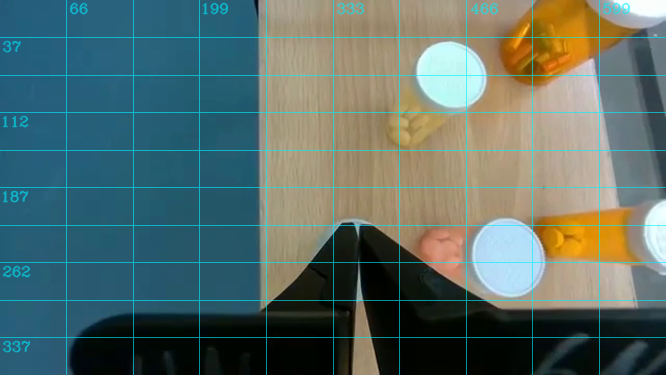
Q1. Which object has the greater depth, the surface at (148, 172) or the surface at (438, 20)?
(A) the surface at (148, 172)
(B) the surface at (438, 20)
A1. A

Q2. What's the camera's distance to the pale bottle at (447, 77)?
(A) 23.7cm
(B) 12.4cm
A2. B

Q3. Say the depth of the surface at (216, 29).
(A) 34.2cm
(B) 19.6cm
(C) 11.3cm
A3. A

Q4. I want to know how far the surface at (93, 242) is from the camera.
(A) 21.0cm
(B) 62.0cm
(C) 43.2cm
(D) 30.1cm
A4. D

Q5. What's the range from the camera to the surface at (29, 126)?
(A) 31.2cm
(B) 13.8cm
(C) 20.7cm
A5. A

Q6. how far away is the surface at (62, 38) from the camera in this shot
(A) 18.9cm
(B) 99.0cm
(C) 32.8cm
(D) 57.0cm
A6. C

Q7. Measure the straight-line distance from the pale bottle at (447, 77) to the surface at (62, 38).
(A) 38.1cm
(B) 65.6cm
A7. A

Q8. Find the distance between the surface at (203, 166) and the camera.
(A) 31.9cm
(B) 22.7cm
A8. A

